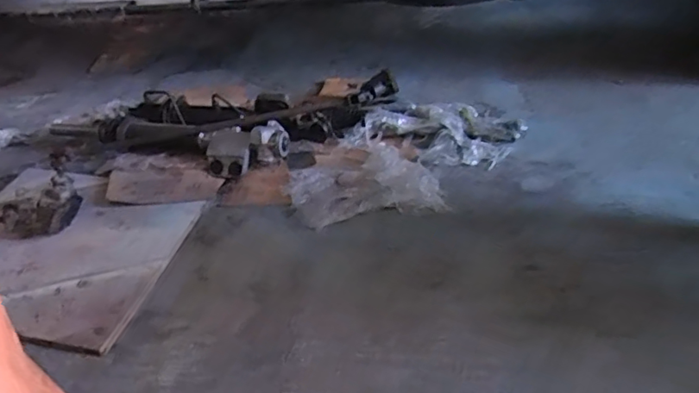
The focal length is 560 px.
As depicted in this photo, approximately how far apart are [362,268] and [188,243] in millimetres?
428

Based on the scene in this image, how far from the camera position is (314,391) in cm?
98.2

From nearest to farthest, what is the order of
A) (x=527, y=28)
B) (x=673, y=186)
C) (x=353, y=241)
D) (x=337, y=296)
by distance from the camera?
(x=337, y=296), (x=353, y=241), (x=673, y=186), (x=527, y=28)

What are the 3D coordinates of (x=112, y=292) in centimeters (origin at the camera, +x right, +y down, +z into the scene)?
(-52.3, 21.2, 122.8)

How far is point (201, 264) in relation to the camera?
1.276 meters

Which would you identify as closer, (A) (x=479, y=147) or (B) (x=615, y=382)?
(B) (x=615, y=382)

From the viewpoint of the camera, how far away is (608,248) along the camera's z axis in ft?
4.086

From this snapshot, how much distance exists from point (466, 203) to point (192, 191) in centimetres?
70.2

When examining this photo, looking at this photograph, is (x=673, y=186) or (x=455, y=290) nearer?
(x=455, y=290)

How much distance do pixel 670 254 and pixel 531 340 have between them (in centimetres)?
43.7

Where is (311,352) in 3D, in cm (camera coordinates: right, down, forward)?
(-7.2, 29.5, 104.7)

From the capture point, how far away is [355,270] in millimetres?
1217

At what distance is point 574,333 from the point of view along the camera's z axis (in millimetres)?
1080

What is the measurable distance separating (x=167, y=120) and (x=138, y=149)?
120mm

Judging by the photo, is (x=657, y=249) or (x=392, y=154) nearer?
(x=657, y=249)

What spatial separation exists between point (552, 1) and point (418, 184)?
1442 millimetres

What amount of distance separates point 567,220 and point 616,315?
28.1 centimetres

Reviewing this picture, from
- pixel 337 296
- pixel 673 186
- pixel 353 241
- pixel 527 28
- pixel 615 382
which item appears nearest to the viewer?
pixel 615 382

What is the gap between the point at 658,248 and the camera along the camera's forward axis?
1.257 meters

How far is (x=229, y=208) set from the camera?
140.1 centimetres

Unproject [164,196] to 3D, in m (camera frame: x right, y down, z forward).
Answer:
(-0.476, -0.001, 1.432)

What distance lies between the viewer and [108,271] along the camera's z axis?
1.268 m

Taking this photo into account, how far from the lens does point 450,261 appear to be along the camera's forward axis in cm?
124.7
